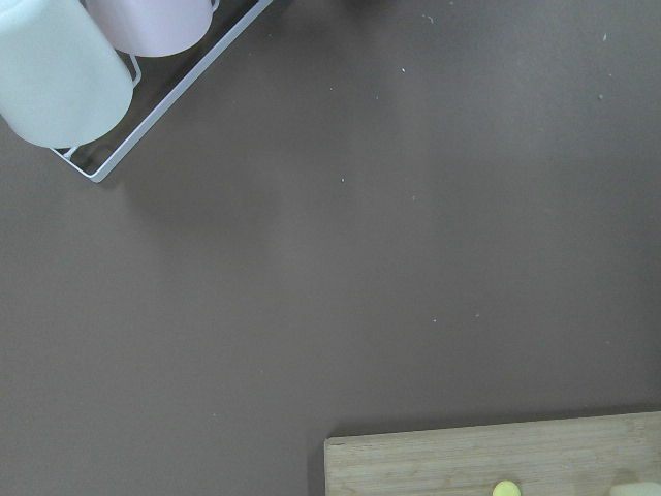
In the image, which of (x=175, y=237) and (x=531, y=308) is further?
(x=531, y=308)

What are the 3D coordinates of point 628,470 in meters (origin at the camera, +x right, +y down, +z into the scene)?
(0.232, 0.171, 0.372)

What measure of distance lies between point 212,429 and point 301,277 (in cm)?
13.0

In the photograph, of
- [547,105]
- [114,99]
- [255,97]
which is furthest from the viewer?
[547,105]

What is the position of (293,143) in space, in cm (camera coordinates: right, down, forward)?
(-3.1, -8.9, 39.5)

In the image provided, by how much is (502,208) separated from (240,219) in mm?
220

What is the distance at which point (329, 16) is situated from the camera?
41.6 centimetres

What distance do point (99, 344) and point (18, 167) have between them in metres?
0.150

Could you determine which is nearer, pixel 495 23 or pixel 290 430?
pixel 290 430

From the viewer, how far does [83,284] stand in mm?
360

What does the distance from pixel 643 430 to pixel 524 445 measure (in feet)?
0.336

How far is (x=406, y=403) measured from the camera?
0.374m

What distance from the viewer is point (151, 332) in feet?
1.182

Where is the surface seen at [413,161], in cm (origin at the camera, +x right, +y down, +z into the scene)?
(7.0, -7.5, 40.5)

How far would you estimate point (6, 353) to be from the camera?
0.346 m

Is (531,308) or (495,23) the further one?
(495,23)

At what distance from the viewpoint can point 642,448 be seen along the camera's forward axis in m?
0.376

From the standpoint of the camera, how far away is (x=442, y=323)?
0.387 m

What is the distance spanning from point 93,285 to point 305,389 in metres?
0.177

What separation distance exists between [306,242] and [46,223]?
0.646ft

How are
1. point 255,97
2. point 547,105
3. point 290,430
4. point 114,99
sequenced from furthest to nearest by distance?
point 547,105 > point 255,97 > point 290,430 > point 114,99

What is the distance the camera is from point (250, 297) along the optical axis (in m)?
0.373

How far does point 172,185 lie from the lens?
0.379 metres
